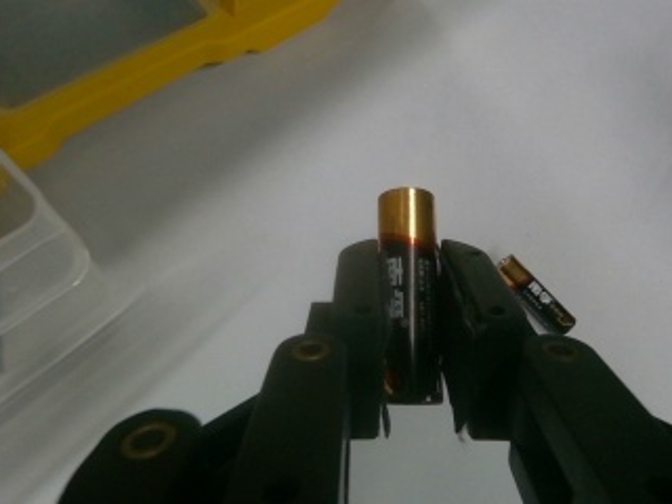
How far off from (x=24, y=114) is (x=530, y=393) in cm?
21.0

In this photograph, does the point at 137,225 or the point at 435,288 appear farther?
the point at 137,225

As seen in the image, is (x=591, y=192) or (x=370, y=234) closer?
(x=370, y=234)

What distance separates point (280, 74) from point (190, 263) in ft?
0.384

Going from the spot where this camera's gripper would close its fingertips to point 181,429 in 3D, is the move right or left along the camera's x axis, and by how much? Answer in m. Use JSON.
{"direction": "left", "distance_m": 0.037}

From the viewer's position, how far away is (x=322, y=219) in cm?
23.0

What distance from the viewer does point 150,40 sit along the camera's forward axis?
9.00 inches

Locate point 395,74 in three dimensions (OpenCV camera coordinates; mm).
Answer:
(36, -107, 270)

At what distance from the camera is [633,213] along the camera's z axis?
27.8 cm

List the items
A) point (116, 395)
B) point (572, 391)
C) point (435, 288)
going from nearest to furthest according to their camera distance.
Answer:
point (572, 391) < point (435, 288) < point (116, 395)

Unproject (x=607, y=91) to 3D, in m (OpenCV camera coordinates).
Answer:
(0.193, -0.114, 0.308)

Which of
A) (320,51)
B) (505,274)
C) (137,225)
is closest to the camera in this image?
(137,225)

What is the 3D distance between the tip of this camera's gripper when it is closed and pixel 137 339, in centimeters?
13.3

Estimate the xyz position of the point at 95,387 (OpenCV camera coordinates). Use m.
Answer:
(-0.095, 0.054, 0.186)

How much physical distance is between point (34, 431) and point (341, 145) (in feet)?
0.605

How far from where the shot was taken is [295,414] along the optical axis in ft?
0.190

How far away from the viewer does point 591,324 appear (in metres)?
0.245

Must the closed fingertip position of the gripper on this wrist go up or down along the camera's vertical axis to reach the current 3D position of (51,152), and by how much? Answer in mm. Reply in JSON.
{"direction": "up", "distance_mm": 49}

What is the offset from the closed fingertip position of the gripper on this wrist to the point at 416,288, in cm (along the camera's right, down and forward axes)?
(-0.1, 0.1, -2.2)

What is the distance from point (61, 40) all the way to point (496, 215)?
239 mm

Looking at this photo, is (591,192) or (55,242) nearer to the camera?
(55,242)

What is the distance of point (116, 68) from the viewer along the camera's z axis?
206mm

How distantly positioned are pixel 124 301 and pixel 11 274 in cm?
9.8

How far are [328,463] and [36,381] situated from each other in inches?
6.95

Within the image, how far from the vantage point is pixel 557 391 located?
5.9 cm

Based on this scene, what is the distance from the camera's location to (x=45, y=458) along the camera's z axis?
175 mm

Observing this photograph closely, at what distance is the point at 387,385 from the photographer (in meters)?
0.087
